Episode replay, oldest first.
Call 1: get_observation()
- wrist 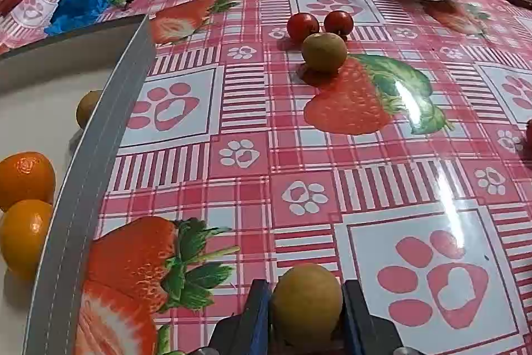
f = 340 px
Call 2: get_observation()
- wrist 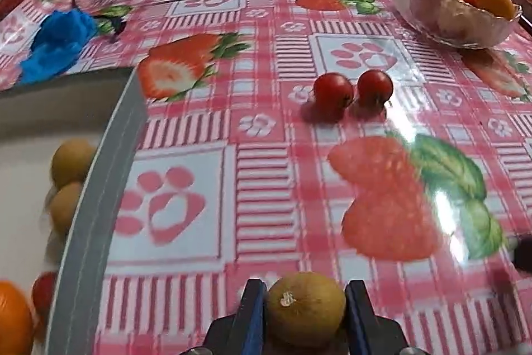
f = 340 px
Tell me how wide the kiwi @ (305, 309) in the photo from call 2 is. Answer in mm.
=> Approx. 25mm.
